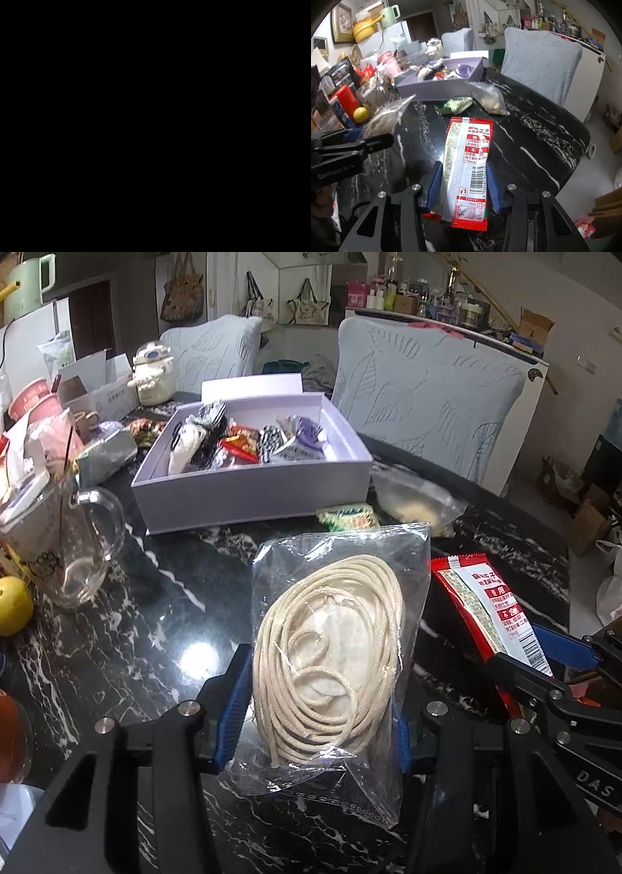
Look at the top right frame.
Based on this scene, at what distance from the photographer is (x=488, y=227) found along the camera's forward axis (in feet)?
0.336

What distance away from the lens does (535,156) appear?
0.155 metres

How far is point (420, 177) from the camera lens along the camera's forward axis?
0.160m

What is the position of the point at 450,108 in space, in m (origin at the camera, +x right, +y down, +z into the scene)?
(-0.026, -0.047, 0.228)

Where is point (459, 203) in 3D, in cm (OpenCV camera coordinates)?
(-0.3, 6.4, 9.3)

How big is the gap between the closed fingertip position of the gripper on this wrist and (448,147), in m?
0.027

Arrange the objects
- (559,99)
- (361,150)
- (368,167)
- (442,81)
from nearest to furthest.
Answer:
(361,150) → (368,167) → (442,81) → (559,99)

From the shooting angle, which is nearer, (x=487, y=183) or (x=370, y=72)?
(x=487, y=183)

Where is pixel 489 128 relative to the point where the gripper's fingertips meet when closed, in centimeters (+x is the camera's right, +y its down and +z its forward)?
(3.1, -4.1, 2.1)

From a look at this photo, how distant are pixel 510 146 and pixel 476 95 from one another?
12.6 centimetres

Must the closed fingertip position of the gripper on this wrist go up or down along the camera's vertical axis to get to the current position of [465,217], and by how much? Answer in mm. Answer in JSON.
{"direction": "down", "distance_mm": 38}

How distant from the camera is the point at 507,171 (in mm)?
149

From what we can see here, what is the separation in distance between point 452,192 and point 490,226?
6.7 cm

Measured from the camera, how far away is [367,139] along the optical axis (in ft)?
0.325

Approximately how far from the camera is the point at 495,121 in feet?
0.713

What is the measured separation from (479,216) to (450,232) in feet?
0.184

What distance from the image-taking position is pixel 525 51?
0.443m

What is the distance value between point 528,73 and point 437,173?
1.962 ft

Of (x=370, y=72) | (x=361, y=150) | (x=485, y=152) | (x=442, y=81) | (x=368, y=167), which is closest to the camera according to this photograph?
(x=361, y=150)

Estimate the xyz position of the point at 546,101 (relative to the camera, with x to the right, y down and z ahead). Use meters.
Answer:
(0.206, -0.077, 0.243)

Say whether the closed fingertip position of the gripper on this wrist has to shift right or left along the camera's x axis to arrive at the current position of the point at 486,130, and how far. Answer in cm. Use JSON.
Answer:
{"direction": "right", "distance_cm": 2.6}

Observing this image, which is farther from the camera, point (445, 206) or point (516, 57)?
point (516, 57)

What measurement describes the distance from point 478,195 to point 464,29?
3.000ft

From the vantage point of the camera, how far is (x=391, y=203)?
0.197ft

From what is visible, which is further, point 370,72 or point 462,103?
point 370,72

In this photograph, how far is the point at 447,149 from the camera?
131 mm

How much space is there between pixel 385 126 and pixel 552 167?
23.1 centimetres
